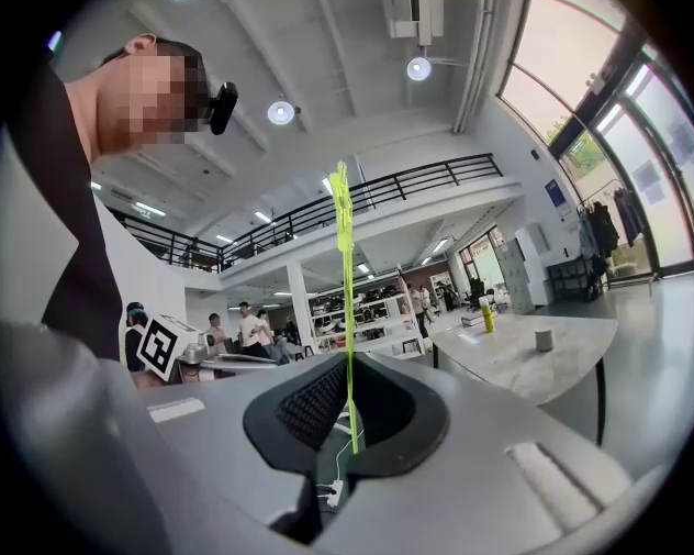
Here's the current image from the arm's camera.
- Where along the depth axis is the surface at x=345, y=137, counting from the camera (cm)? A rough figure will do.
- Estimated at 371 cm.
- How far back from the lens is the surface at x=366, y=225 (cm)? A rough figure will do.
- Somewhere near 309 cm.
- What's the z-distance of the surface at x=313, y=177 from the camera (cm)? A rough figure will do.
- The surface at x=313, y=177 sits about 529 cm away.
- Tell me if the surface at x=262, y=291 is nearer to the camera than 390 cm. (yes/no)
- No.
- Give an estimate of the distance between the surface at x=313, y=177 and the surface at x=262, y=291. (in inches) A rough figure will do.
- They're about 175 in apart.
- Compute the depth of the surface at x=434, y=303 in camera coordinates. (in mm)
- Depth: 6016 mm.
